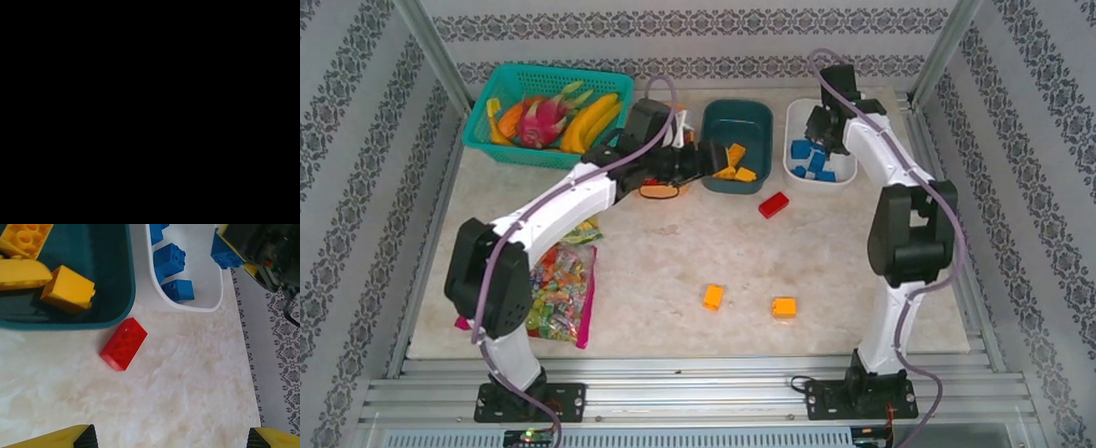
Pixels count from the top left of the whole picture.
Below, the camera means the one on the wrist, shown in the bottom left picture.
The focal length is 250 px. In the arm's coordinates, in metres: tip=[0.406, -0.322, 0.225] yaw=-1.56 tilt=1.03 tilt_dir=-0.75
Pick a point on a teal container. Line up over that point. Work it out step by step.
Teal container: pixel (99, 245)
Going straight down, the gripper lands at: (4, 415)
Gap right in the picture ≈ 0.068 m
Gap up in the picture ≈ 0.199 m
Picture right, in the arm's axes = (cos(yaw), sin(yaw)) = (cos(-1.56), sin(-1.56)) = (0.011, -1.000)
Picture up, in the arm's axes = (-sin(yaw), cos(yaw)) = (1.000, 0.011)
Move = gap right · picture right + gap up · picture up = 0.068 · (0.011, -1.000) + 0.199 · (1.000, 0.011) = (0.200, -0.066) m
Target = tip + move = (0.406, -0.322) + (0.200, -0.066) = (0.606, -0.388) m
Distance to move = √(0.200² + (-0.066)²) = 0.211 m
Lined up before the move (within 0.02 m)? 0.211 ≥ 0.02, so no
